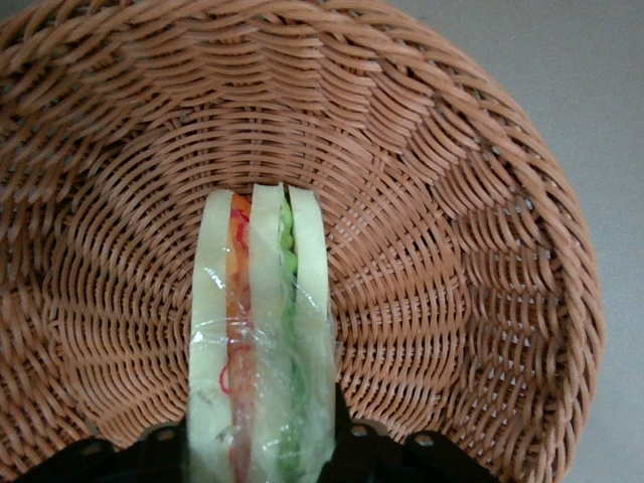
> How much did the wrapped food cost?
I can't tell its price from the photo.
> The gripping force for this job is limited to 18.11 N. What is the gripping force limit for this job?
18.11 N
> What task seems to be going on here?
The gripper seems to be placing a wrapped sandwich into a wicker basket or picking it up from there.
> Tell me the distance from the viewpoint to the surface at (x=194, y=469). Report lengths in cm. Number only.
11.8
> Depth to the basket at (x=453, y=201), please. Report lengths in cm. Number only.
17.3
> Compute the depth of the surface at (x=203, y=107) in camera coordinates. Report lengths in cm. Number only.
17.4
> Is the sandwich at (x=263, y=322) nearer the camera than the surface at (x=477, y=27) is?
yes
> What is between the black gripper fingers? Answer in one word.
Sandwich
